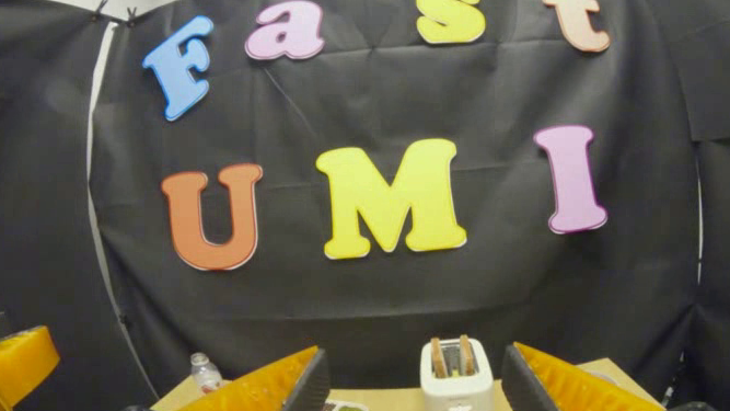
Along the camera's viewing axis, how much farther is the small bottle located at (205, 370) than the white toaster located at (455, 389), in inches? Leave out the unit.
3.8

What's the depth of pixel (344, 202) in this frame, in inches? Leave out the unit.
34.5

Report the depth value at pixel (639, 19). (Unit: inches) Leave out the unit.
29.9

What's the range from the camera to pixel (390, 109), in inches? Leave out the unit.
34.3

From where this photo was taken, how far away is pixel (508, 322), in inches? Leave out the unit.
31.6

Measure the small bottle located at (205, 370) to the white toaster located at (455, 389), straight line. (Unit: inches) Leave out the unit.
19.4

